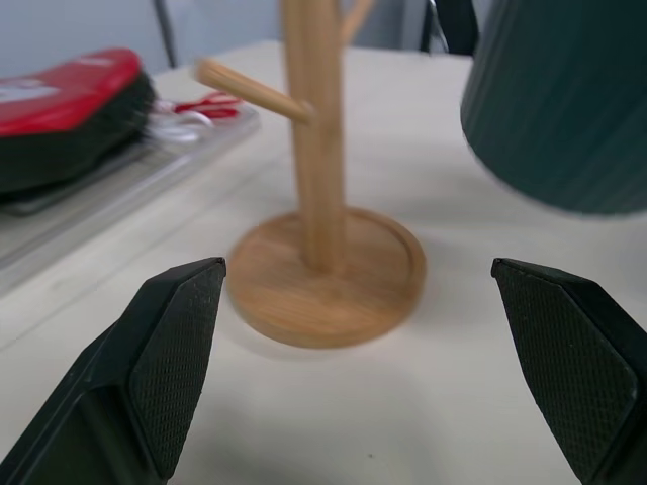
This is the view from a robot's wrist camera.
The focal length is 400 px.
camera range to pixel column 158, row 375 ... 65 millimeters
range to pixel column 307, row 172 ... 215 millimeters
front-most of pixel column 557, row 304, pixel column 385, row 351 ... pixel column 557, row 304
